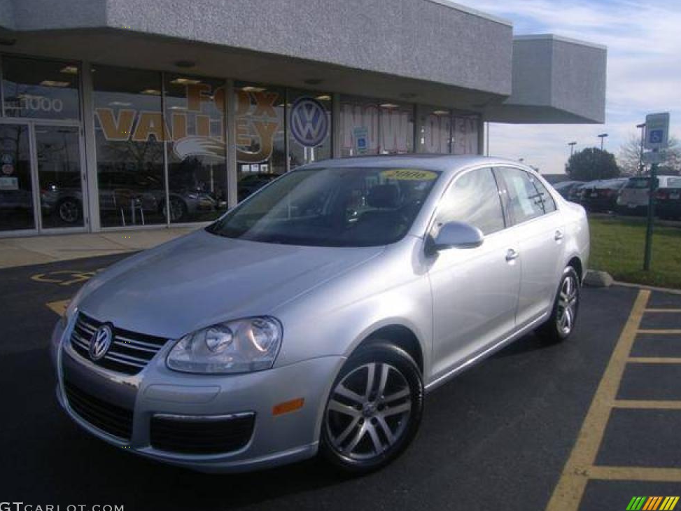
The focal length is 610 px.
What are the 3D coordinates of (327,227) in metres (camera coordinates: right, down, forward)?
(-0.08, -0.17, 3.76)

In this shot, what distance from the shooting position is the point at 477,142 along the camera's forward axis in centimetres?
2387

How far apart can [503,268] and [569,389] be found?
1065mm

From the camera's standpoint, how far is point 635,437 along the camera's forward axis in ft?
11.9

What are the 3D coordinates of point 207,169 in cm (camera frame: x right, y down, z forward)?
(-327, -211, 1505)

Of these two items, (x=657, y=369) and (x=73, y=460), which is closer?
(x=73, y=460)

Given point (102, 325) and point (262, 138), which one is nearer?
point (102, 325)

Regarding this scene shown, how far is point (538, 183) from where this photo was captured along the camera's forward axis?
5.30 metres

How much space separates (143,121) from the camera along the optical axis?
13764 millimetres

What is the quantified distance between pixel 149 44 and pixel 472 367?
9.80m

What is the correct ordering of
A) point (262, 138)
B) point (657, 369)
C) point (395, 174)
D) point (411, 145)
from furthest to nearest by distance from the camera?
1. point (411, 145)
2. point (262, 138)
3. point (657, 369)
4. point (395, 174)

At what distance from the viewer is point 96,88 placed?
42.8 feet

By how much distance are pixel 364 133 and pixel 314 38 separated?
7.43ft

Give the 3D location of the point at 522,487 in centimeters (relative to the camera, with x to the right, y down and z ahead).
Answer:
(90, 115, 303)

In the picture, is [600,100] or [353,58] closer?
[353,58]

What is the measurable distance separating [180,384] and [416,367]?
50.0 inches

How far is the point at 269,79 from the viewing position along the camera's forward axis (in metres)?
15.3

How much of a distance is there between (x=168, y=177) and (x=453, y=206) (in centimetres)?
1155

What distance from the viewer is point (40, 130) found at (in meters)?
12.4

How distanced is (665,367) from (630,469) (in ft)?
6.64

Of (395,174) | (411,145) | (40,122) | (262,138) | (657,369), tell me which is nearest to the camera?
(395,174)

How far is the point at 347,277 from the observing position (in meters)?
3.00

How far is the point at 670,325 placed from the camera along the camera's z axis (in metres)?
6.31
